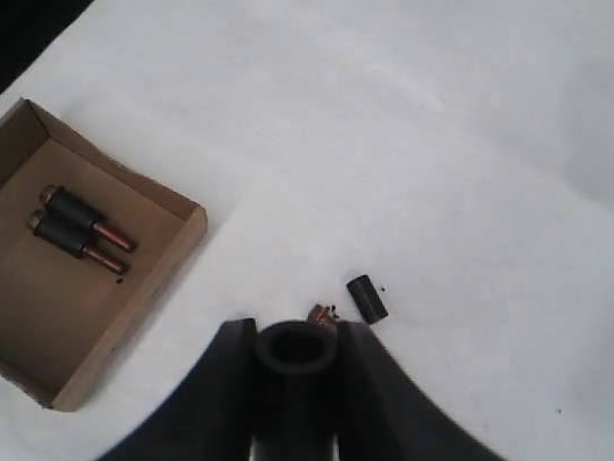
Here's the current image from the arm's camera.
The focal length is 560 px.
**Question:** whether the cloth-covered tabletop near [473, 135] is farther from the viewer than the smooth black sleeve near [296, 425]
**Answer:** Yes.

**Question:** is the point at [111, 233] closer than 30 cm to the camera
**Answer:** No.

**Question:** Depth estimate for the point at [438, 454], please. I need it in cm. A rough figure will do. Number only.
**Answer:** 7

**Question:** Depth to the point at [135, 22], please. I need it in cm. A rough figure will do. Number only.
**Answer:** 47

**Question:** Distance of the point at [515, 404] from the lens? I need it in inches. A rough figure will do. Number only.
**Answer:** 16

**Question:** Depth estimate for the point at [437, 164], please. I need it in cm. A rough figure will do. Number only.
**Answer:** 46

